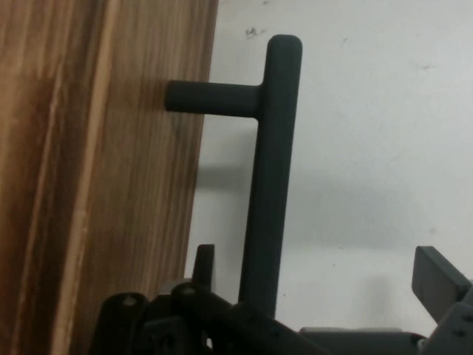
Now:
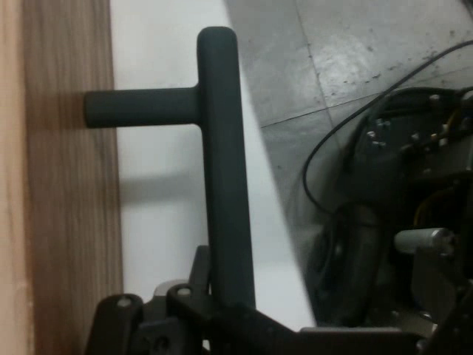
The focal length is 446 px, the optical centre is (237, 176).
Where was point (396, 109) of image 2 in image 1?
out of view
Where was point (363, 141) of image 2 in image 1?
out of view
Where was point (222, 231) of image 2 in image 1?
moved
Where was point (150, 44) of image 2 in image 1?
out of view
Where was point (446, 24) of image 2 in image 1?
out of view
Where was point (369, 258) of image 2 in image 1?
out of view
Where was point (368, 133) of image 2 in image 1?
out of view
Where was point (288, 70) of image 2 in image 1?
out of view
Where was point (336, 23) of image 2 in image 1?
out of view
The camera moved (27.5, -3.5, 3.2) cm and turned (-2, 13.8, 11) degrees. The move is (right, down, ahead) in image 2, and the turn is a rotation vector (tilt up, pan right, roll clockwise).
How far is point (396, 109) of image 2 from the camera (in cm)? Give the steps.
Same point in image 1: out of view, so can't triangulate
Depth ~ 70.5 cm
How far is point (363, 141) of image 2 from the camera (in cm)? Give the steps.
Same point in image 1: out of view, so can't triangulate
Depth ~ 68.9 cm
